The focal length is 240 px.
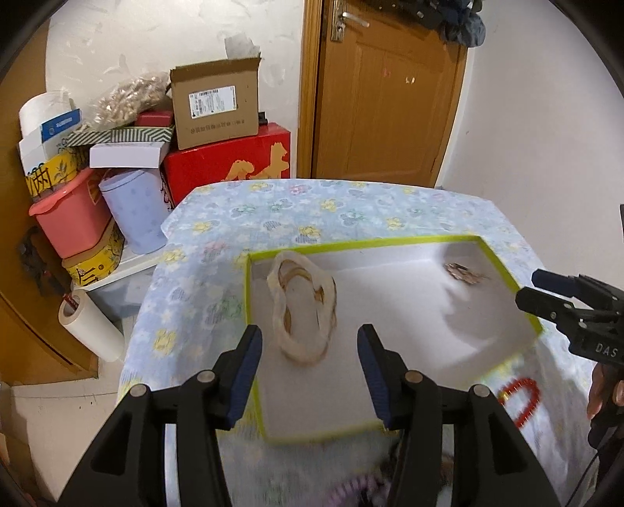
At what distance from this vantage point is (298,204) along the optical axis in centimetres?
31.7

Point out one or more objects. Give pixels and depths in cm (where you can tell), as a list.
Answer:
- red bead bracelet [525, 398]
- paper roll [90, 326]
- wooden door [386, 90]: 75.4 cm
- small gold-brown bracelet [464, 272]
- pink tub [70, 217]

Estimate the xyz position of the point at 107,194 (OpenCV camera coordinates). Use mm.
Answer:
(-528, -193, 444)

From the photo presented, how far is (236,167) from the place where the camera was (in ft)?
2.158

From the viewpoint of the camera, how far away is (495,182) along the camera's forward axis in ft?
3.114

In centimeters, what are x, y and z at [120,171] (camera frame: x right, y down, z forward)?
(-48.6, -25.0, 44.2)

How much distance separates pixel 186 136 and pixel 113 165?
0.725 feet

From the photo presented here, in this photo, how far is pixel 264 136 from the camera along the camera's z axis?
0.629m

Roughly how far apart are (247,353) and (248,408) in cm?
8.4

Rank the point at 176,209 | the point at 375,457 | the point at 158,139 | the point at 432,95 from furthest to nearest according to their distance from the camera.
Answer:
the point at 432,95 > the point at 158,139 > the point at 176,209 > the point at 375,457

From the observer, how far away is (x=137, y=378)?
14.4cm

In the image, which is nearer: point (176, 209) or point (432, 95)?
point (176, 209)

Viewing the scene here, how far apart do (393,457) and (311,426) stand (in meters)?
0.061

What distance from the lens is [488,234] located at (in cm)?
30.9

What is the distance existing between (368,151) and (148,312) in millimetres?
1042

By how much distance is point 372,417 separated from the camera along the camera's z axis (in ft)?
0.461

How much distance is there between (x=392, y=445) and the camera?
124mm

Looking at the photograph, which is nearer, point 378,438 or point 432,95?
point 378,438
